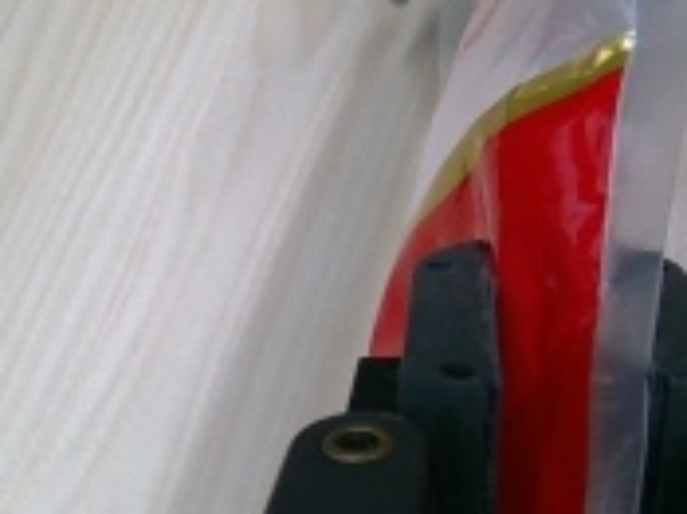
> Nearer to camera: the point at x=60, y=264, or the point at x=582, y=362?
That would be the point at x=582, y=362.
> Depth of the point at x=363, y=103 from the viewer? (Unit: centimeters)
I'd say 36.4 cm.
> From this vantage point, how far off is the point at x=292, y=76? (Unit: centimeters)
About 37.1 cm.
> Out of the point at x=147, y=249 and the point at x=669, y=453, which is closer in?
The point at x=669, y=453 is the nearer one.
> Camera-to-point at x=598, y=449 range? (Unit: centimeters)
8.8 cm or so.
